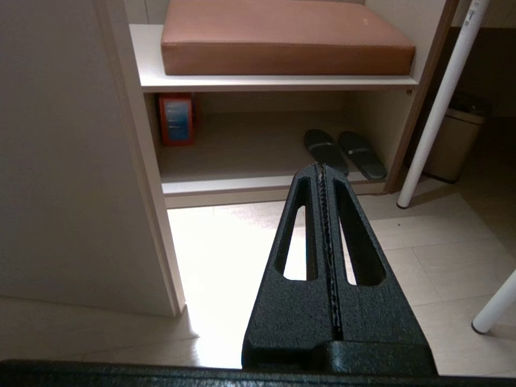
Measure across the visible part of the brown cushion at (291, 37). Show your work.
True span ≈ 69.6 cm
Edge pixels: (162, 37), (406, 37)
Span in pixels = 406 - 162 = 244 px
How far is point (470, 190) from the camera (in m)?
1.32
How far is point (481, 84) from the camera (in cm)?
168.6
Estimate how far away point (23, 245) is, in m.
0.70
